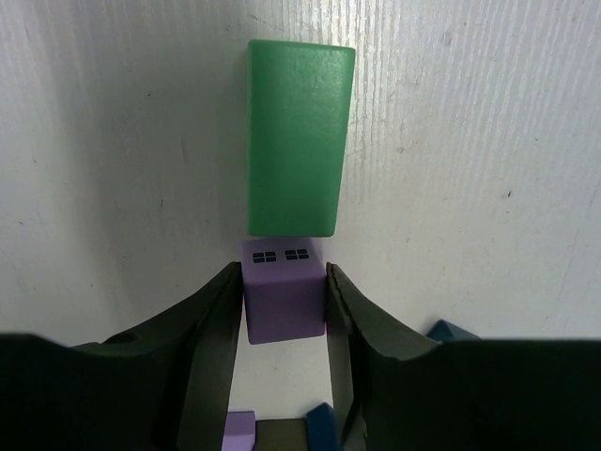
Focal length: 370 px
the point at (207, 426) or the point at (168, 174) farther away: The point at (168, 174).
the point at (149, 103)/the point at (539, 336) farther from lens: The point at (539, 336).
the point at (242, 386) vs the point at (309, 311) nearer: The point at (309, 311).
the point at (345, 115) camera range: 10.7 cm.
